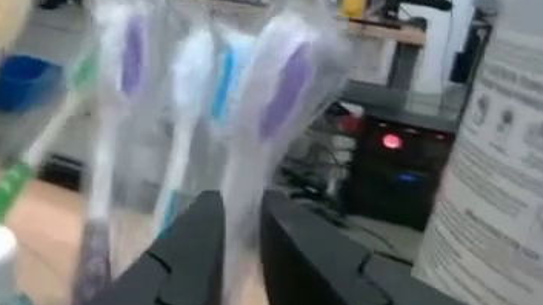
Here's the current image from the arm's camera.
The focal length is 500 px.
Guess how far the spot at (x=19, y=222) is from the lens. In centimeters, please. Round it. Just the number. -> 32
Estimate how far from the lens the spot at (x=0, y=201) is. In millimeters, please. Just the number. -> 180
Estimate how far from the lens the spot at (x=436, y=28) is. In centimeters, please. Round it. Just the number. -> 291
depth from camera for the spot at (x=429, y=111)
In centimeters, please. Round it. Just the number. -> 262
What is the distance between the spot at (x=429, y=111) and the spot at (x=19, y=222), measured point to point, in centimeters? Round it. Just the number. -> 249
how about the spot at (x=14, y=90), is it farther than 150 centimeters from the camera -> Yes
